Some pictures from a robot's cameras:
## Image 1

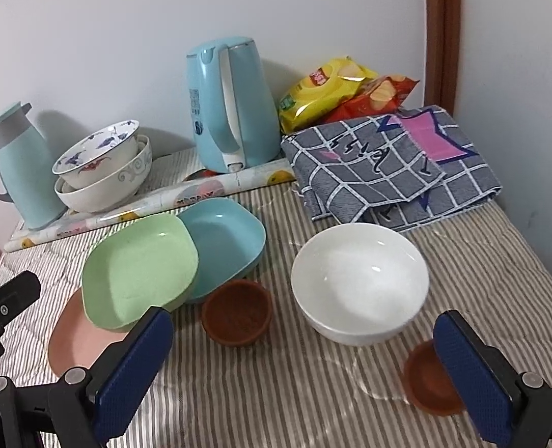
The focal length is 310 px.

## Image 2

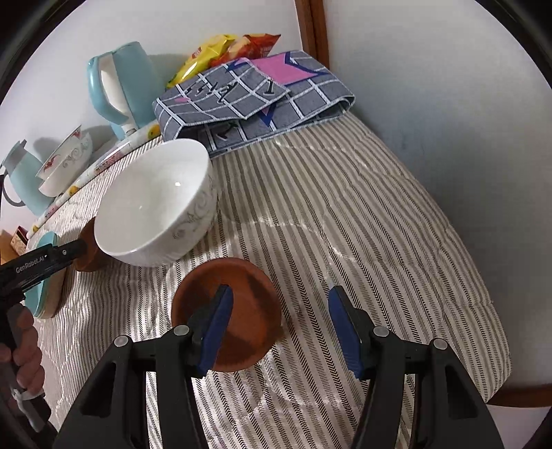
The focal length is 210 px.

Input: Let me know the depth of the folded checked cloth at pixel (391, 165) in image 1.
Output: Around 397 millimetres.
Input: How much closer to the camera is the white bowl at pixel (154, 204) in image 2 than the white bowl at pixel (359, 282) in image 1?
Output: 117 millimetres.
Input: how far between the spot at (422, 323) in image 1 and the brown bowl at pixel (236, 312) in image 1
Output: Around 188 millimetres.
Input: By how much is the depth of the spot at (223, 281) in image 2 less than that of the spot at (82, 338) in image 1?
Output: 182 millimetres.
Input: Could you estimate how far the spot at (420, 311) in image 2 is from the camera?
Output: Around 125 millimetres.
